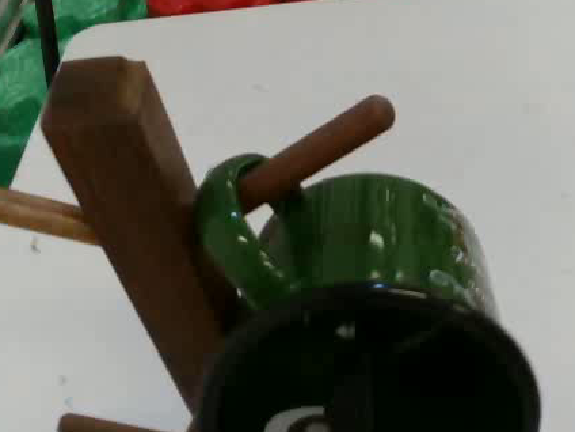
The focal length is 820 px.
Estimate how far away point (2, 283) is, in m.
0.590
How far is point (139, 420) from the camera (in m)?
0.499
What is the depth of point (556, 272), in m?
0.543
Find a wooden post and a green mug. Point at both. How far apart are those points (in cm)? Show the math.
Wooden post: pixel (107, 131), depth ≈ 18.4 cm
Green mug: pixel (364, 271), depth ≈ 20.4 cm
Offset across the image ≈ 6.5 cm
Depth offset = 20.4 - 18.4 = 2.0 cm
Straight-line distance = √(offset across the image² + depth offset²) = √(6.5² + 2.0²) = 6.8 cm
